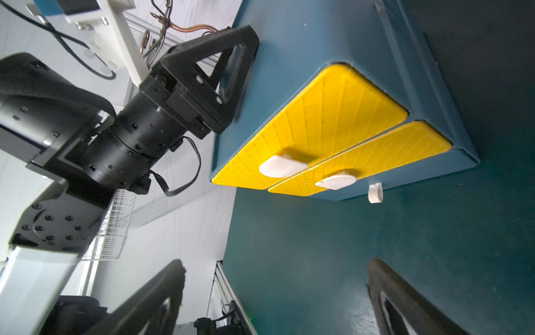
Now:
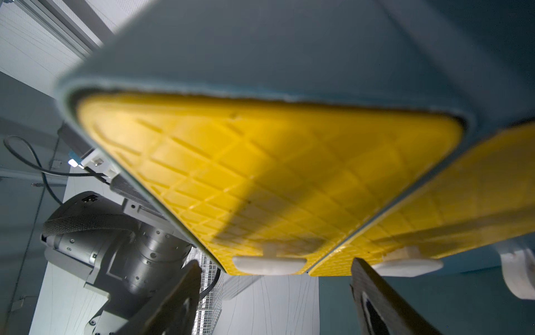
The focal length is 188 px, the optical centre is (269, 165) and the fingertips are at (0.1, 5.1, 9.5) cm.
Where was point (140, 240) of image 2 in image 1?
[122, 129]
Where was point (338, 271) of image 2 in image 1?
[295, 186]
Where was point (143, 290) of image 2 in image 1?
[114, 181]
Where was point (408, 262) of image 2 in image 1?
[345, 177]
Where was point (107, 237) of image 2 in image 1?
[75, 119]
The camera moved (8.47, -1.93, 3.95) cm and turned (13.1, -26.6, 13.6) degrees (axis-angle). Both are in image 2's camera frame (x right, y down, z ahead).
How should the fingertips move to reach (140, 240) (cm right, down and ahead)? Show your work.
Match in image 1: (122, 129)
Lens distortion: small
Corrected for the turn = (122, 129) rotated by (-13.1, 26.6, -13.6) degrees = (232, 195)
Shift in x = 232 - 140 = 92 px
Pixels from centre = 232 - 269 = -37 px
Depth = (focal length * move right - pixels from centre * move ahead) / shift = (188 * 8.47 - (-37) * 3.95) / 92 = (1592.36 - (-146.15)) / 92 = 1738.51 / 92 = 18.9 cm
Right of the camera ~ -13.1 cm
Down from the camera ~ 7.1 cm
Offset = (right, down, depth) - fingertips = (-13.1, 7.1, 18.9) - (0.1, 5.1, 9.5) = (-13.2, 2.0, 9.4) cm
Is that point where the fingertips would close? no
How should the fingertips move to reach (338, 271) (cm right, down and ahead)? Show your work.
Match in image 1: (295, 186)
Lens distortion: small
Corrected for the turn = (295, 186) rotated by (-13.1, 26.6, -13.6) degrees = (414, 220)
Shift in x = 414 - 338 = 76 px
Pixels from centre = 414 - 269 = 145 px
Depth = (focal length * move right - pixels from centre * move ahead) / shift = (188 * 8.47 - 145 * 3.95) / 76 = (1592.36 - 572.75) / 76 = 1019.61 / 76 = 13.4 cm
Right of the camera ~ 4.9 cm
Down from the camera ~ 7.0 cm
Offset = (right, down, depth) - fingertips = (4.9, 7.0, 13.4) - (0.1, 5.1, 9.5) = (4.8, 1.9, 3.9) cm
Is that point where the fingertips would close? no
